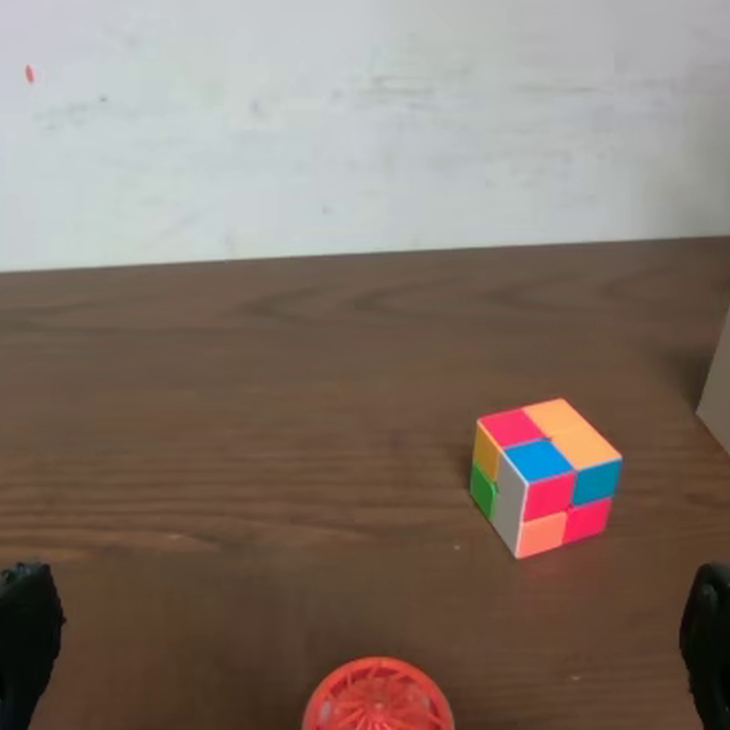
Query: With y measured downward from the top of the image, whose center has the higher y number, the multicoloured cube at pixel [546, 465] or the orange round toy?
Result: the orange round toy
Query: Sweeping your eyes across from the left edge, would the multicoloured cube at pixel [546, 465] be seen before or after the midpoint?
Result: after
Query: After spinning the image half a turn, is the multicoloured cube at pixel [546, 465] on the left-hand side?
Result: yes
